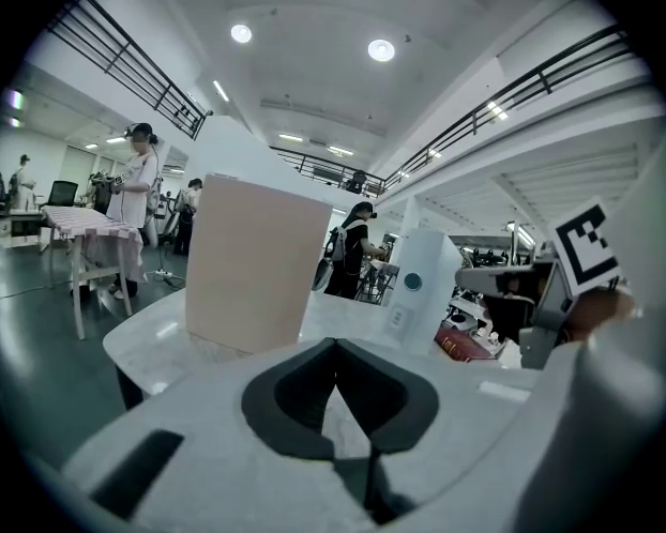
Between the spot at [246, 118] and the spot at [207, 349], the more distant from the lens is the spot at [246, 118].
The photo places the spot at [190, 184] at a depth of 279.8 centimeters.
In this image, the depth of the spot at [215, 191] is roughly 22.4 centimeters.
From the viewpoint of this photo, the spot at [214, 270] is 24.7 centimeters away.
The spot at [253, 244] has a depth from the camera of 24.9 centimeters.
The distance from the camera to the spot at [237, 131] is 293.8 centimeters.
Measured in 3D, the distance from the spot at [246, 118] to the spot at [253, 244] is 808.3 centimeters.
